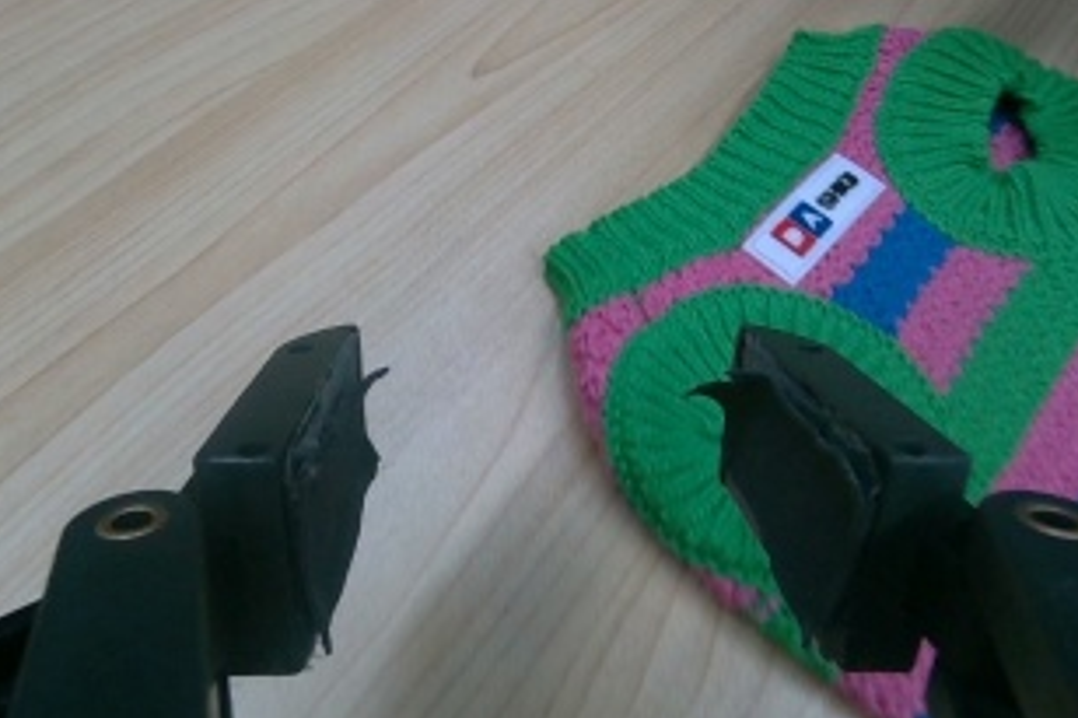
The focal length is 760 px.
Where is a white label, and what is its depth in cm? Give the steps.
Location: (831, 197)
Opposite edges: (788, 193), (839, 240)
Span in pixels = sqrt((839 - 788)**2 + (240 - 193)**2) = 69 px
Actual span ~ 1.6 cm
Depth = focal length * actual span / span in pixels = 760 * 1.6 / 69 = 17.6 cm
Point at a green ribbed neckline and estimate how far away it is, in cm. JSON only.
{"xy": [691, 218], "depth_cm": 17.3}
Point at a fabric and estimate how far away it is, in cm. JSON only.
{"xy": [1020, 285], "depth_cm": 16.4}
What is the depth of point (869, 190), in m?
0.175
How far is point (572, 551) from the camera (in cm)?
13.9
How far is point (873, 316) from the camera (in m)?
0.159
